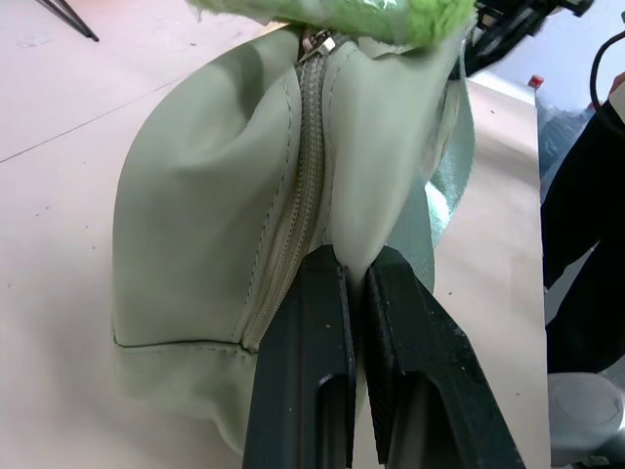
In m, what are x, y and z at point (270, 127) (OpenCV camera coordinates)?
(-0.011, -0.026, 0.092)

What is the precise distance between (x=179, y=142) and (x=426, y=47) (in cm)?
6.7

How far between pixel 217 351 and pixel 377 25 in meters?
0.100

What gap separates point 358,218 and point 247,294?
0.044 metres

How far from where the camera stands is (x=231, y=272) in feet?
0.345

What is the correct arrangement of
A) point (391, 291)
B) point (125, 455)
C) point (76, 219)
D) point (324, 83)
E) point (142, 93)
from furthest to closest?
point (142, 93)
point (76, 219)
point (125, 455)
point (324, 83)
point (391, 291)

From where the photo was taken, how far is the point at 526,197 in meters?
0.394

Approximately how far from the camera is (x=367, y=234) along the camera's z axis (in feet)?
0.262

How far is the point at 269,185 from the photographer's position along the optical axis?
3.79 inches

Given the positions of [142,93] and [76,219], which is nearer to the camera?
[76,219]

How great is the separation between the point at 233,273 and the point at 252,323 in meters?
0.017

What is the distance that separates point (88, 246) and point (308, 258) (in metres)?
0.196

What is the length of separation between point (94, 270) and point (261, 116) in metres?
0.171

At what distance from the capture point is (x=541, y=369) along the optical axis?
0.802 ft

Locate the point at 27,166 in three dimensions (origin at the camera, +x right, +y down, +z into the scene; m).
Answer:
(-0.197, -0.046, 0.256)

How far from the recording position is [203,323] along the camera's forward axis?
11.1 centimetres

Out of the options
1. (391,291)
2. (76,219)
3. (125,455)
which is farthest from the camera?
(76,219)

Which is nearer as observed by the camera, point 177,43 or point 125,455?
point 125,455

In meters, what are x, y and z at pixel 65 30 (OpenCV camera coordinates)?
(-0.264, -0.213, 0.395)

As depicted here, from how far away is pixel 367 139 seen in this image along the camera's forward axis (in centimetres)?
8.5

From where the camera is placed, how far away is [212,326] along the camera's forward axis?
11.1cm

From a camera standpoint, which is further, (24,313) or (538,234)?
(538,234)

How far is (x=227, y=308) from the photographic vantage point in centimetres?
10.9
